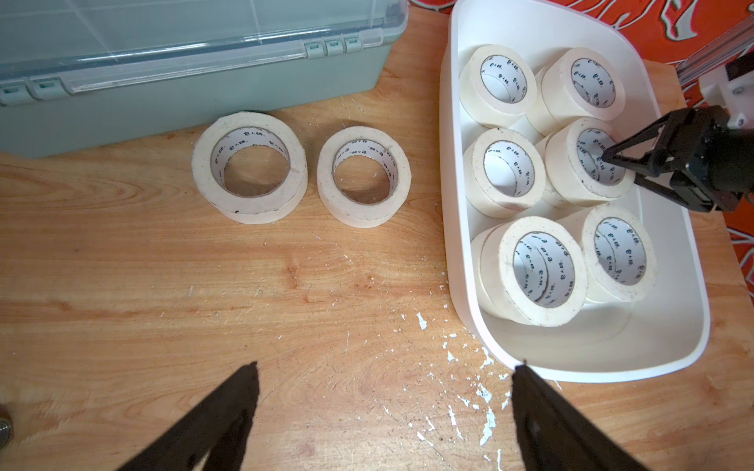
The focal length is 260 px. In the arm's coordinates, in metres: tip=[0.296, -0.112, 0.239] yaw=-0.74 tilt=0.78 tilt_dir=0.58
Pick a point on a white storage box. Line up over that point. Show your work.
White storage box: at (621, 342)
Going straight down, the gripper lands at: (335, 331)
Offset right in the picture ≈ 0.367 m
Offset up in the picture ≈ -0.019 m
Picture right, in the arm's axes = (cos(yaw), sin(yaw)) = (cos(-0.74), sin(-0.74)) = (0.738, -0.674)
Picture up, in the arm's axes = (-sin(yaw), cos(yaw)) = (0.674, 0.738)
Move = offset right · picture right + offset up · picture up = 0.367 · (0.738, -0.674) + (-0.019) · (0.674, 0.738) = (0.258, -0.261) m
New position = tip + move = (0.296, -0.112) + (0.258, -0.261) = (0.554, -0.373) m
Distance to move = √(0.258² + (-0.261)²) = 0.367 m
Lined up to begin with (within 0.02 m)? 0.367 ≥ 0.02, so no
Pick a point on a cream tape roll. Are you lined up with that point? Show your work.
Cream tape roll: at (611, 236)
Going straight down, the gripper lands at: (335, 331)
Offset right in the picture ≈ 0.357 m
Offset up in the picture ≈ 0.108 m
Picture right, in the arm's axes = (cos(yaw), sin(yaw)) = (cos(-0.74), sin(-0.74)) = (0.738, -0.674)
Picture up, in the arm's axes = (-sin(yaw), cos(yaw)) = (0.674, 0.738)
Move = offset right · picture right + offset up · picture up = 0.357 · (0.738, -0.674) + 0.108 · (0.674, 0.738) = (0.336, -0.161) m
New position = tip + move = (0.296, -0.112) + (0.336, -0.161) = (0.632, -0.273) m
Distance to move = √(0.336² + (-0.161)²) = 0.373 m
Lined up (within 0.02 m)? 0.373 ≥ 0.02, so no
